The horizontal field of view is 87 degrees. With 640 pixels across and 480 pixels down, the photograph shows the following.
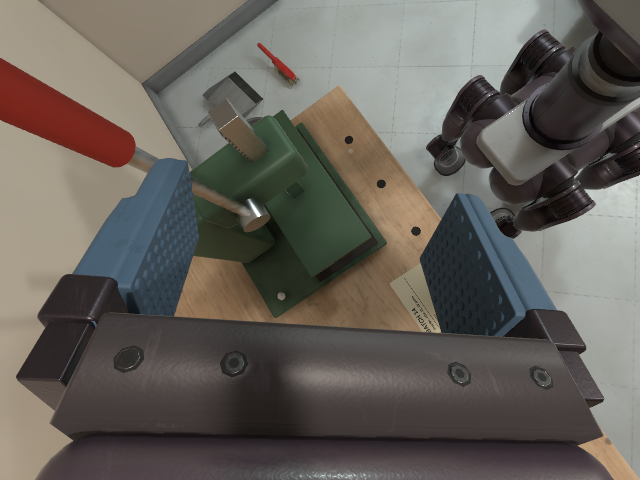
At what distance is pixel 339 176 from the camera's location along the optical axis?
691 mm

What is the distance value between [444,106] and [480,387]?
1.73m

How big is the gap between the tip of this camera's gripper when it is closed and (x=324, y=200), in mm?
457

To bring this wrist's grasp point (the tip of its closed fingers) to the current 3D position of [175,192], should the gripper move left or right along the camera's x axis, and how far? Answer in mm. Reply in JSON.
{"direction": "left", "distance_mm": 44}

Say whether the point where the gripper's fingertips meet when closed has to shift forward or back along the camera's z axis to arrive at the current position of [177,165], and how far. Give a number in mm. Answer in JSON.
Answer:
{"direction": "back", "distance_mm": 23}

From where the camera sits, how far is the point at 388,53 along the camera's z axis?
165.2 cm

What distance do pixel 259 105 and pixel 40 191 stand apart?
125.3cm

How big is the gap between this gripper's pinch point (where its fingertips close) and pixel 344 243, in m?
0.44

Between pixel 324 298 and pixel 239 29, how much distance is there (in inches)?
69.26

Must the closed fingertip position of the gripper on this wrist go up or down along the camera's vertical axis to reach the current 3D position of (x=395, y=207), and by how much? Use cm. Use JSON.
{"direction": "up", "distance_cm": 5.7}

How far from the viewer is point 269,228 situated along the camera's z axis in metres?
0.71

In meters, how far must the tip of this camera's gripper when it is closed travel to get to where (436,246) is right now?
0.05

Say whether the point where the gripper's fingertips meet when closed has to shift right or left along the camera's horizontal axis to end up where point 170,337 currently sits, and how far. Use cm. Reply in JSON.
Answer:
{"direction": "left", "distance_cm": 2.8}

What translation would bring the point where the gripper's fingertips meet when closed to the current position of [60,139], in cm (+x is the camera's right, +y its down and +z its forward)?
(-13.9, -4.4, 4.8)

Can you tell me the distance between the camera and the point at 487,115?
38.94 inches

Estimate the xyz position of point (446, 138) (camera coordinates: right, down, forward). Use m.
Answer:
(0.444, -0.356, 1.176)

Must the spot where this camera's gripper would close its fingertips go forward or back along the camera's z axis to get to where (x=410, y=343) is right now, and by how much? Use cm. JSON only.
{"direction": "back", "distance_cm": 6.2}

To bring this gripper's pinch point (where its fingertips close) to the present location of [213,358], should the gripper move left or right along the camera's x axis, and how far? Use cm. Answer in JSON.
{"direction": "left", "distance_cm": 1.9}

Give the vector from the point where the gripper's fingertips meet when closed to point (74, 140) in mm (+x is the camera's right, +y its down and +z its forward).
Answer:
(-135, -45, 52)

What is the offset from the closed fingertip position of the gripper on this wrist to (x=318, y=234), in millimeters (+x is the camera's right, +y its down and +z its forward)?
(-3, 0, 448)
